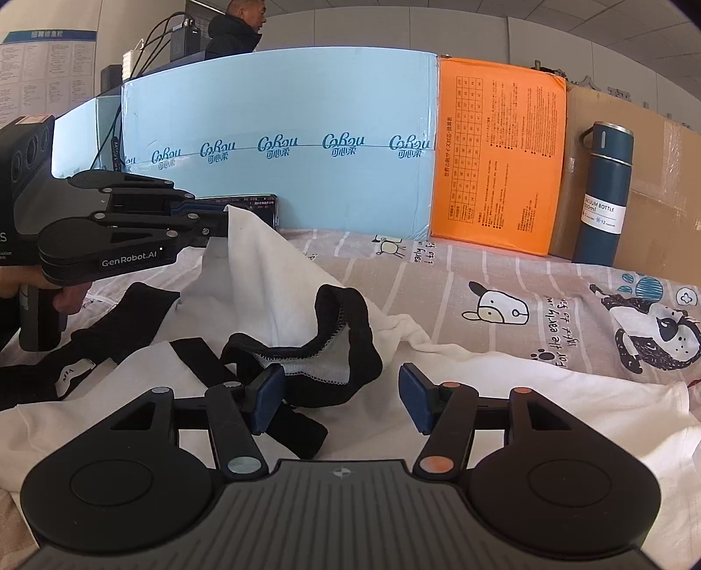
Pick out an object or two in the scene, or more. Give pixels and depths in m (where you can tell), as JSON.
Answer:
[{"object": "orange box", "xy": [494, 158], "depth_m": 0.420}, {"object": "white T-shirt", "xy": [271, 281], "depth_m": 0.190}, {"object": "cartoon-print sheet", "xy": [525, 281], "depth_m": 0.360}, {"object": "phone", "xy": [258, 206]}, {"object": "light blue box", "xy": [280, 144], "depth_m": 0.407}, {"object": "dark blue vacuum bottle", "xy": [600, 197], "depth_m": 0.318}]

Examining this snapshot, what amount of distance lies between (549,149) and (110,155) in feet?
2.399

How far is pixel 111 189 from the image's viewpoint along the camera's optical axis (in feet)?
0.602

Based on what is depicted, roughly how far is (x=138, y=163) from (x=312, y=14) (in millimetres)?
4353

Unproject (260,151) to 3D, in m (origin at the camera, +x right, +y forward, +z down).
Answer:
(-0.107, 0.412, -0.194)

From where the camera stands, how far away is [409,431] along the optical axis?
0.161 m

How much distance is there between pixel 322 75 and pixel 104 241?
35.4 cm

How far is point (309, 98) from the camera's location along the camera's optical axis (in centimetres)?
37.7

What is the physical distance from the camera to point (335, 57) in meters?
0.350

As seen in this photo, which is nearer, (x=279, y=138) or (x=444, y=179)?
(x=279, y=138)

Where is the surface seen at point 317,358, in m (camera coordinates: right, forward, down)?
(-0.011, 0.161, 0.033)

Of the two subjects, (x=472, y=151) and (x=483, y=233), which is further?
(x=483, y=233)

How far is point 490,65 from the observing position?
0.358 meters

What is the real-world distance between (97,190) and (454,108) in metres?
0.461

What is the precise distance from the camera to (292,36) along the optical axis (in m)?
3.296

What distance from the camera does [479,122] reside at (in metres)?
0.406

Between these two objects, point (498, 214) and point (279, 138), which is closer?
point (279, 138)

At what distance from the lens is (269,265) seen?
196mm
